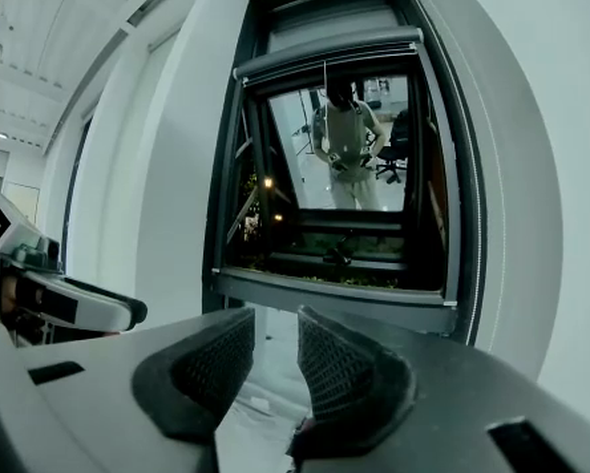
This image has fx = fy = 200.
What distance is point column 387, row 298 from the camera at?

Estimated at 47.8 cm.

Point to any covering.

column 332, row 27

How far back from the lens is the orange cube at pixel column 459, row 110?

I'd need a view that shows the orange cube, and this one doesn't.

